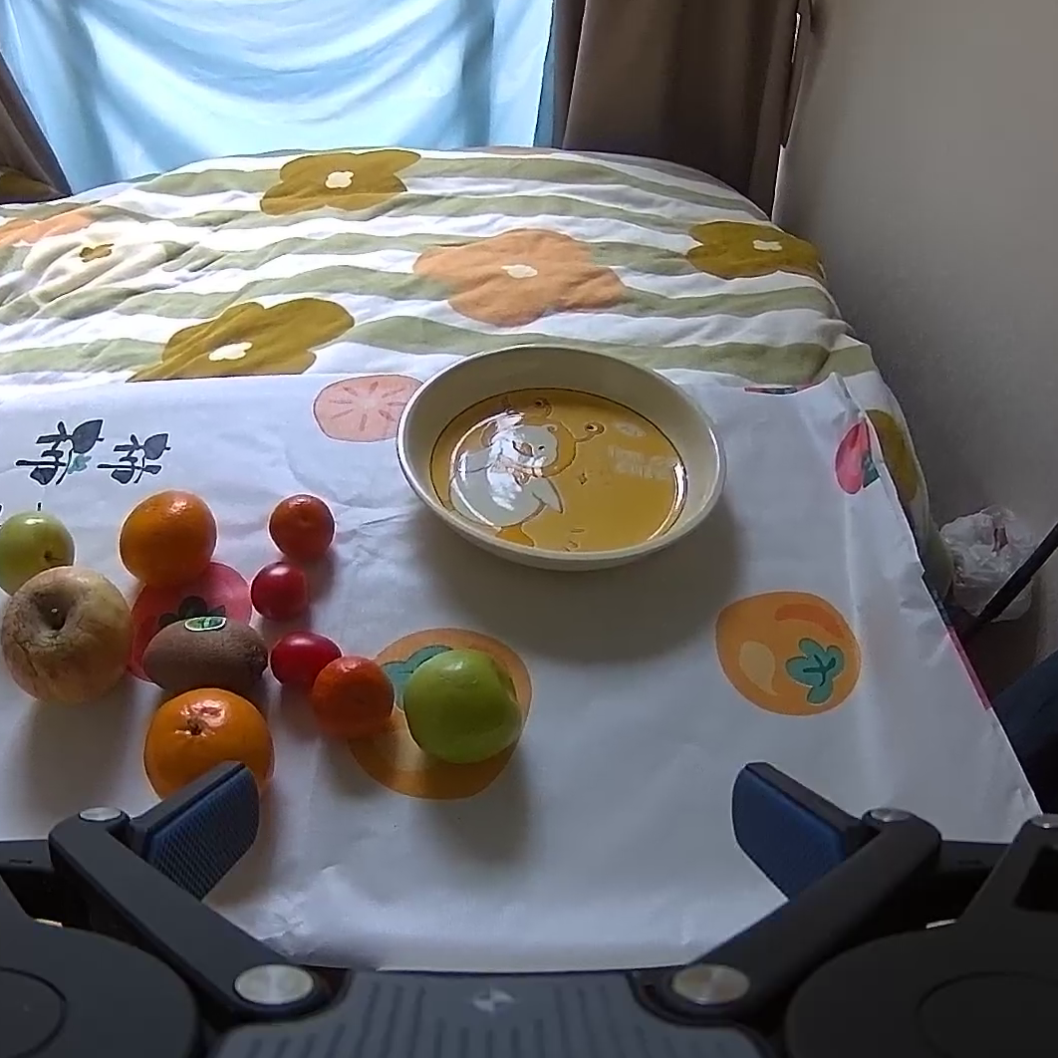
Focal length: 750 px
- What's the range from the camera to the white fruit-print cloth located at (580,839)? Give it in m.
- approx. 0.328 m
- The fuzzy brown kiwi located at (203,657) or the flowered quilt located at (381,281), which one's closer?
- the fuzzy brown kiwi
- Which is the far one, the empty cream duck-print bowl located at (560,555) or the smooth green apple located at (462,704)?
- the empty cream duck-print bowl
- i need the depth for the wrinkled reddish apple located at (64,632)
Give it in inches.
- approx. 12.7 in
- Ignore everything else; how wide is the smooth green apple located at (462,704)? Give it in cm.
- approx. 5.1 cm
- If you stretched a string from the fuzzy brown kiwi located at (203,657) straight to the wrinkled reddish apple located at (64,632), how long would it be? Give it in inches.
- approx. 2.9 in
